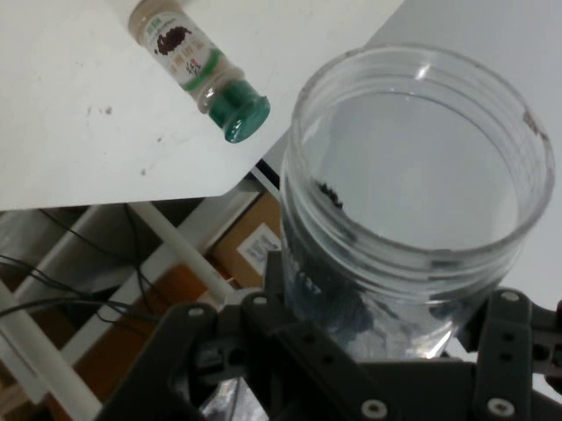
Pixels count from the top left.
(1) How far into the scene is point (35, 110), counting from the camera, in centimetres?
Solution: 34.6 cm
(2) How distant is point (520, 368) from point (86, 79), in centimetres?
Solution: 33.2 cm
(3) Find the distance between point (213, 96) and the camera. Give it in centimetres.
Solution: 33.1 cm
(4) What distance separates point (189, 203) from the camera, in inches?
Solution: 49.7 in
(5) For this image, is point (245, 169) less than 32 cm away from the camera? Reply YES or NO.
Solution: NO
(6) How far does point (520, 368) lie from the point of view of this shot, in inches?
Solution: 4.2 in
